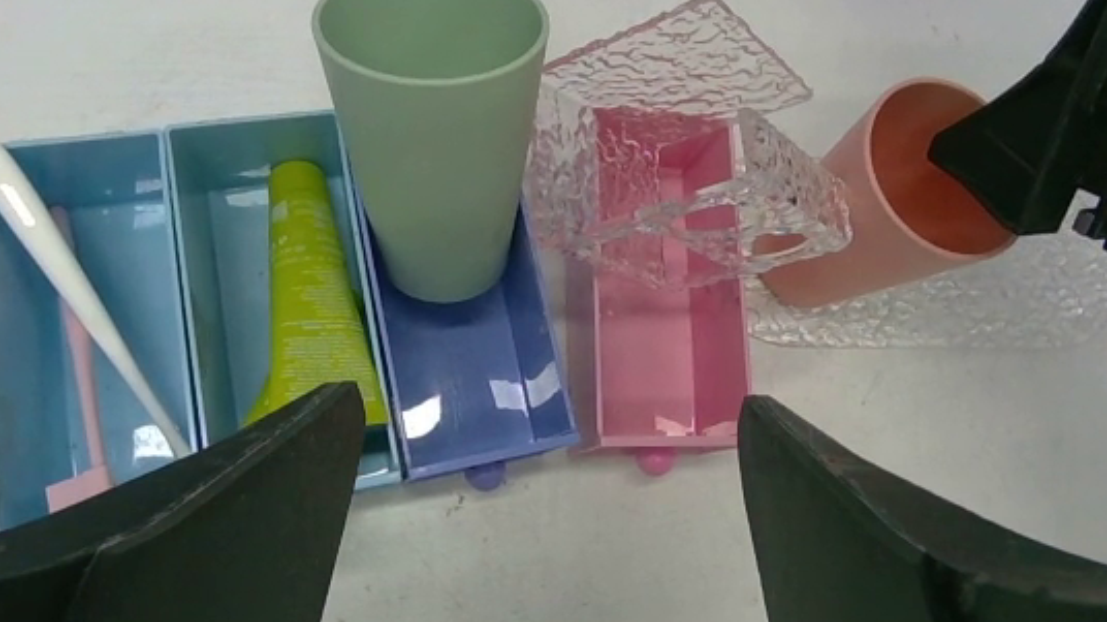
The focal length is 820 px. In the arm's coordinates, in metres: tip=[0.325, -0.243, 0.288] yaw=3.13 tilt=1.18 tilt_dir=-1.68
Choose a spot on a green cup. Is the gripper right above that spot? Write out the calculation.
Green cup: at (434, 48)
Going straight down, the gripper lands at: (432, 497)
Offset right in the image ≈ -0.019 m
Offset up in the image ≈ 0.179 m
Image right, in the arm's axes = (cos(yaw), sin(yaw)) = (cos(3.13), sin(3.13)) = (-1.000, 0.012)
Image up, in the arm's axes = (-sin(yaw), cos(yaw)) = (-0.012, -1.000)
Move = offset right · image right + offset up · image up = -0.019 · (-1.000, 0.012) + 0.179 · (-0.012, -1.000) = (0.017, -0.179) m
Goal = tip + move = (0.325, -0.243) + (0.017, -0.179) = (0.342, -0.422) m
Distance to move = √(0.017² + (-0.179)²) = 0.180 m
Lined up (within 0.02 m)? 0.180 ≥ 0.02, so no
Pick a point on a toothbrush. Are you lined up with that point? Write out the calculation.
Toothbrush: at (3, 180)
Going straight down, the gripper lands at: (432, 497)
Offset right in the image ≈ -0.182 m
Offset up in the image ≈ 0.112 m
Image right, in the arm's axes = (cos(yaw), sin(yaw)) = (cos(3.13), sin(3.13)) = (-1.000, 0.012)
Image up, in the arm's axes = (-sin(yaw), cos(yaw)) = (-0.012, -1.000)
Move = offset right · image right + offset up · image up = -0.182 · (-1.000, 0.012) + 0.112 · (-0.012, -1.000) = (0.181, -0.114) m
Goal = tip + move = (0.325, -0.243) + (0.181, -0.114) = (0.506, -0.357) m
Distance to move = √(0.181² + (-0.114)²) = 0.214 m
Lined up (within 0.02 m)? 0.214 ≥ 0.02, so no
